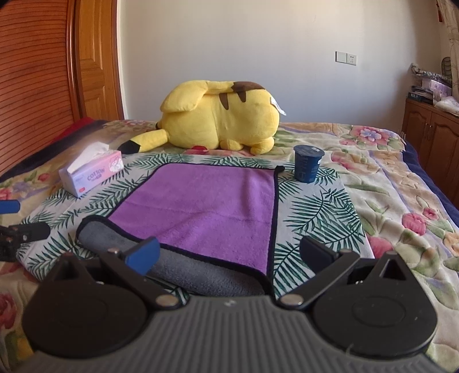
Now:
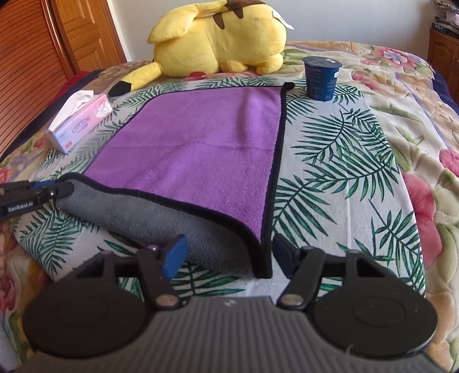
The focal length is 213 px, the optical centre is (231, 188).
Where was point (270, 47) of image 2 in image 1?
[265, 131]
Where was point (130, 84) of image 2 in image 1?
[139, 145]
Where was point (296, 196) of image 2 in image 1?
[288, 255]
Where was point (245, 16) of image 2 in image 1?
[247, 100]
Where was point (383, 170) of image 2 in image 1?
[352, 235]
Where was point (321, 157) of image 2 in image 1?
[305, 228]
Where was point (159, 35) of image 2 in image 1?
[171, 106]
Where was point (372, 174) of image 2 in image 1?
[344, 238]
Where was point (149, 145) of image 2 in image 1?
[168, 209]
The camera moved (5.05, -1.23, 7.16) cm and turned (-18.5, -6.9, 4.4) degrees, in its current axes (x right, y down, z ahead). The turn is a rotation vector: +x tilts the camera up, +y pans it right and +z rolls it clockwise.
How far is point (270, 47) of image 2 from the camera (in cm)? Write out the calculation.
In image 1: (265, 131)
Lens distortion: too large to triangulate
Estimated depth ≈ 43.1 cm
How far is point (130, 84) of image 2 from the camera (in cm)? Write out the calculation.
In image 1: (139, 145)
Lens distortion: too large to triangulate
Estimated depth ≈ 48.3 cm
